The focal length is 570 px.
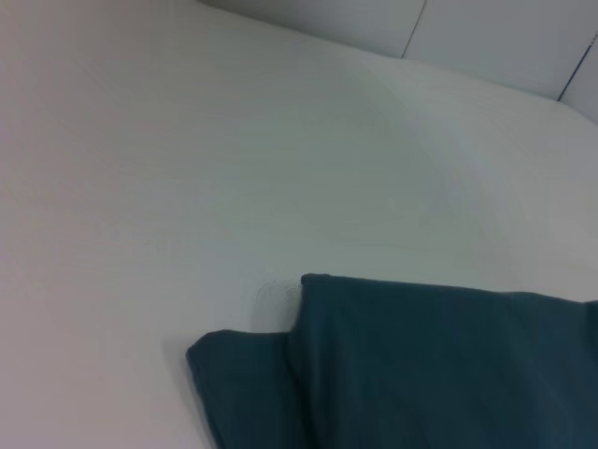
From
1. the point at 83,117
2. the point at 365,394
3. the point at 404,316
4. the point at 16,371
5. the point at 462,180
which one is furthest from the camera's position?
the point at 462,180

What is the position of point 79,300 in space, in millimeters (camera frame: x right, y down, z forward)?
(-102, 34, 274)

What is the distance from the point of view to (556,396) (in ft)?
1.070

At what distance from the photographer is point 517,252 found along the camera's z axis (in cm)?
48.2

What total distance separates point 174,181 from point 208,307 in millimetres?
127

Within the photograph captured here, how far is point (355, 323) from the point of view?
32.1 centimetres

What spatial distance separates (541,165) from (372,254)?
0.432 meters

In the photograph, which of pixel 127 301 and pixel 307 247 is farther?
pixel 307 247

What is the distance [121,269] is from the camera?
11.86 inches

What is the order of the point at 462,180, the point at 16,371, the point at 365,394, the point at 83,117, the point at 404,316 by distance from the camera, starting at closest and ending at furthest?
the point at 16,371, the point at 365,394, the point at 404,316, the point at 83,117, the point at 462,180

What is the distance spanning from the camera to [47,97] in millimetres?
437

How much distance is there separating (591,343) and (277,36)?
0.609 metres

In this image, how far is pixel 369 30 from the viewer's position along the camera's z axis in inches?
36.95

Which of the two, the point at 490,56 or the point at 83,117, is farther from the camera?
the point at 490,56

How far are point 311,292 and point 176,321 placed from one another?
85mm

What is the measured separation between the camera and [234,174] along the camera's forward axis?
43.2 centimetres

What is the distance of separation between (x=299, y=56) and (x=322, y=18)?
0.162 metres

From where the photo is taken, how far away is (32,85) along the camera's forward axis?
1.463ft

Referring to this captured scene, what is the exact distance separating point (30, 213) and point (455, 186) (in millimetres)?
394

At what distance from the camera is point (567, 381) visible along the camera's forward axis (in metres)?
0.343

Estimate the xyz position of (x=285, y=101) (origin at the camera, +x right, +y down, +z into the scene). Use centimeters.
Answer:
(-0.8, -13.6, 61.1)

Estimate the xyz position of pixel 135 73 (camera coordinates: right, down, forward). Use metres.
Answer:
(-0.147, -0.146, 0.537)

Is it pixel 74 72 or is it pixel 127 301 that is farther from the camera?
pixel 74 72
